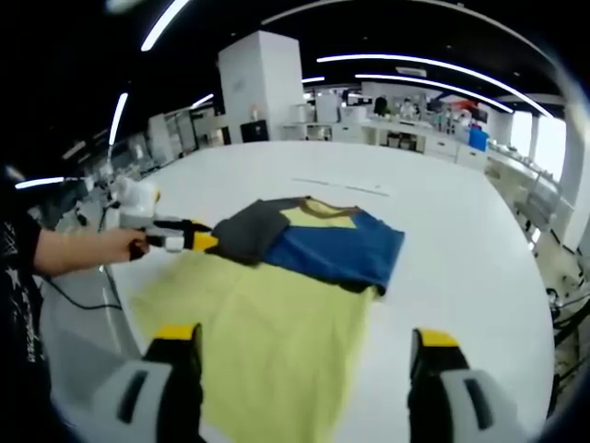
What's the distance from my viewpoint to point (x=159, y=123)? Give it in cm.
365.2 cm.
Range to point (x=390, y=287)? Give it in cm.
24.2 cm.
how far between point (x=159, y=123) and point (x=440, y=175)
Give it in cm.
630.9 cm.
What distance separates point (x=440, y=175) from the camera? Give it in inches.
22.0 in.
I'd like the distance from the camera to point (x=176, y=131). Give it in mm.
4165 mm.
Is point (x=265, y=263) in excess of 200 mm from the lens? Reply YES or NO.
YES.
